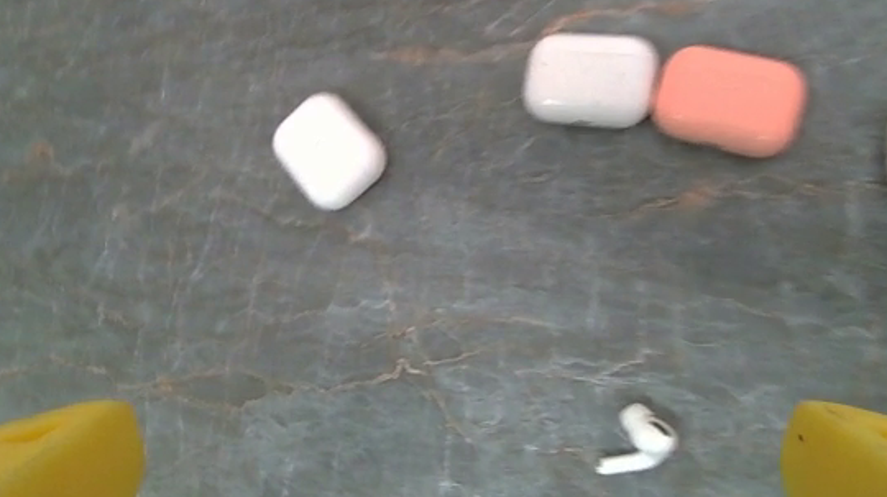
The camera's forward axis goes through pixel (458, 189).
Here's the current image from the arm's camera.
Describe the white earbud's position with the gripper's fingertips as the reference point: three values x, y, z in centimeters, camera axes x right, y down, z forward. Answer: [6.9, 6.1, 15.3]
